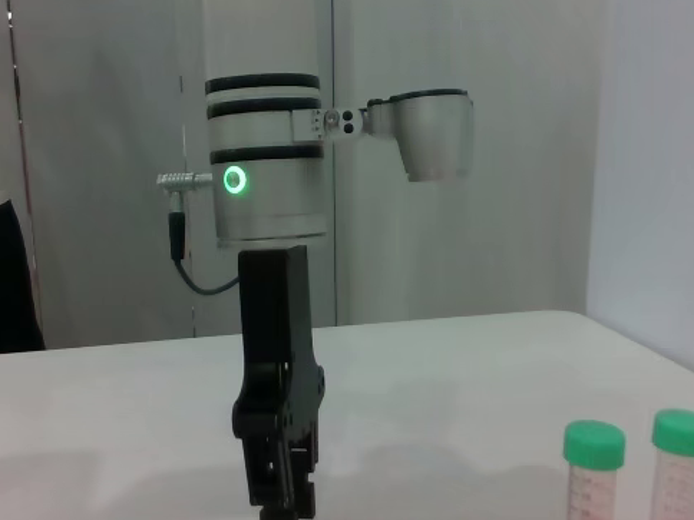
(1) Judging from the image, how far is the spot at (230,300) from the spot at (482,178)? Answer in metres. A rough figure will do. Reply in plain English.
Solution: approx 0.99 metres
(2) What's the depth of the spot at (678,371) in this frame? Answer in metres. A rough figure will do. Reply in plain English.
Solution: Roughly 0.74 metres.
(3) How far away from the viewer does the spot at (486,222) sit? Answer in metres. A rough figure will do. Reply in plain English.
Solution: 1.24 metres.
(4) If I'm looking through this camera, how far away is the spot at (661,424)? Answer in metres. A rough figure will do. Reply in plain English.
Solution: Approximately 0.33 metres.
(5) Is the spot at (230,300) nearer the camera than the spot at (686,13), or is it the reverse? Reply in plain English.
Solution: The spot at (686,13) sits closer.
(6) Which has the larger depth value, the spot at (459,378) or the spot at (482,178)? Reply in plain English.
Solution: The spot at (482,178) is further away.
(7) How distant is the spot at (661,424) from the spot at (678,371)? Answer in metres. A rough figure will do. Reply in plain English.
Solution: ~0.44 metres
